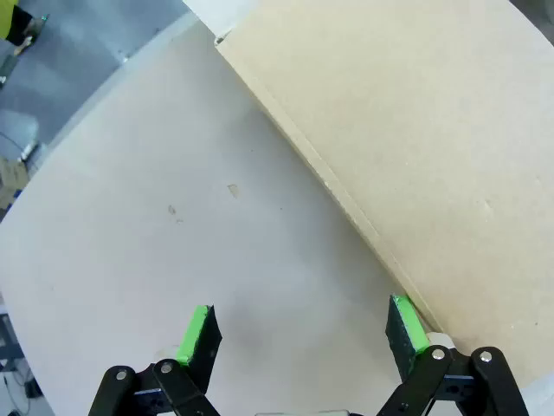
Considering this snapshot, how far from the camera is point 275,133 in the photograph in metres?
0.257

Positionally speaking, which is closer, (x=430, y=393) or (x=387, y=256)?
(x=430, y=393)

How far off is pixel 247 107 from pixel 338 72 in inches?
5.60

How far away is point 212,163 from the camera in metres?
0.263

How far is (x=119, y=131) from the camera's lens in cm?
28.5

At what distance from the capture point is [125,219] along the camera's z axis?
273 mm

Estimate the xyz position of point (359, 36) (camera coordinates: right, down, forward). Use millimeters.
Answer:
(37, -91, 131)

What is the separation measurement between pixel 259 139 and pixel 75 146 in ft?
0.723

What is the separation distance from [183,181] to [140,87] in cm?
12.5

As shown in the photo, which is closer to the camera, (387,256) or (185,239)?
(387,256)

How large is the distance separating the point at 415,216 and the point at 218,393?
0.727 ft

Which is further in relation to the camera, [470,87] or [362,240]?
[362,240]

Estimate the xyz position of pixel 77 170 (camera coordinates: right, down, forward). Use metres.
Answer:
(-0.227, -0.059, 0.292)

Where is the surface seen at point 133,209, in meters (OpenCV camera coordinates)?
(-0.141, -0.014, 0.273)

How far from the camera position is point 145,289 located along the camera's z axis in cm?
26.3

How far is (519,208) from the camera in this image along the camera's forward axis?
114 millimetres

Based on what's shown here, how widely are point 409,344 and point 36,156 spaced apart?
2086mm

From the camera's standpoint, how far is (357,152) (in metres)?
0.138

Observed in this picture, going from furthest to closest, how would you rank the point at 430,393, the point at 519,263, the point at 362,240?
1. the point at 362,240
2. the point at 519,263
3. the point at 430,393

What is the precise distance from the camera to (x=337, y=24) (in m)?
0.134

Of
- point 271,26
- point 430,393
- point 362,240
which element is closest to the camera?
point 430,393

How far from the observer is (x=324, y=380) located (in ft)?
0.758

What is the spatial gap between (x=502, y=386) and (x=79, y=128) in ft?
1.353
